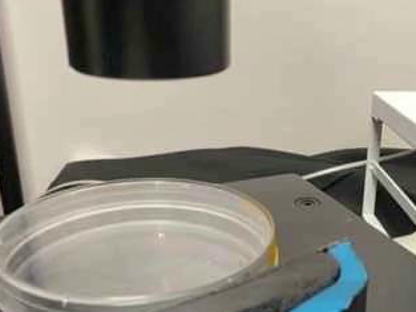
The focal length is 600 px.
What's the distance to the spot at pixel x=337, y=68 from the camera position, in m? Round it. 0.92
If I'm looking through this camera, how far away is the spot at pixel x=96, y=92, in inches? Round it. 36
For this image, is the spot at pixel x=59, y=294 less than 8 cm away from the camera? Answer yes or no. no
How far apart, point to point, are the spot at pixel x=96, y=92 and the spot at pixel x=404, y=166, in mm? 456
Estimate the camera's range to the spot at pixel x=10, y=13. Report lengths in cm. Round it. 86
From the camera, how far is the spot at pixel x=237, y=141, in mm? 947
